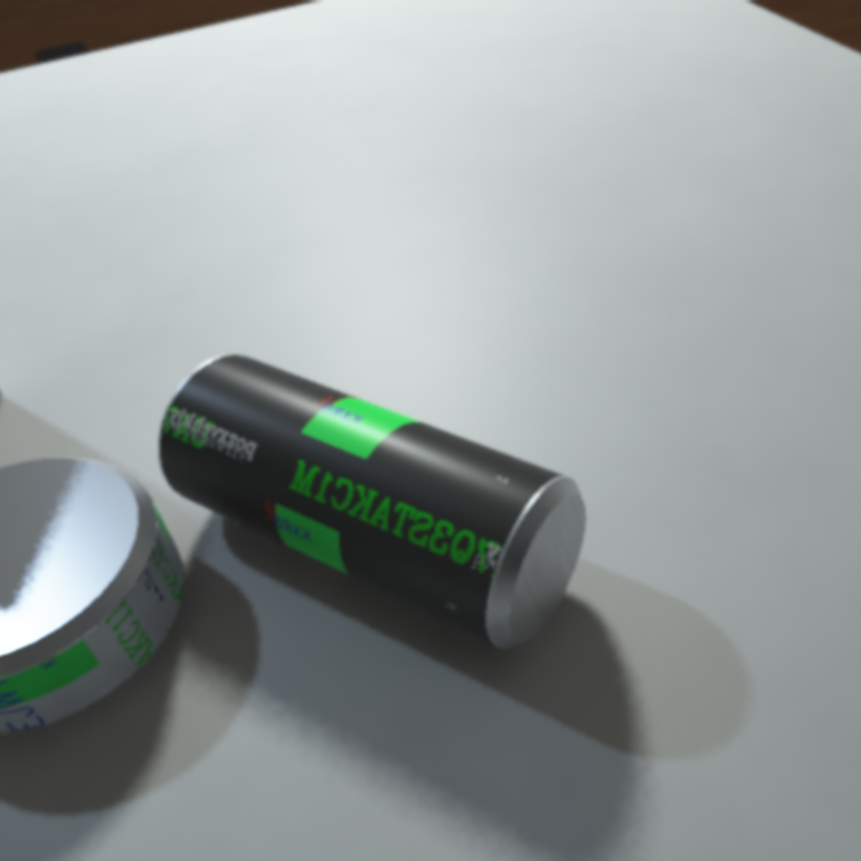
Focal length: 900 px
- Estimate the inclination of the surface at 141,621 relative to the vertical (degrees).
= 0
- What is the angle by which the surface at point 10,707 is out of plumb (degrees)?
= 0
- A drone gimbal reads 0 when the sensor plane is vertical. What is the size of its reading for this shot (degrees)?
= 43
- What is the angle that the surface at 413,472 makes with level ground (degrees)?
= 12
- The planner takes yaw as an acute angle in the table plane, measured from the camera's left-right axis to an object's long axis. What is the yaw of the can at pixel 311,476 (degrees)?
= 35
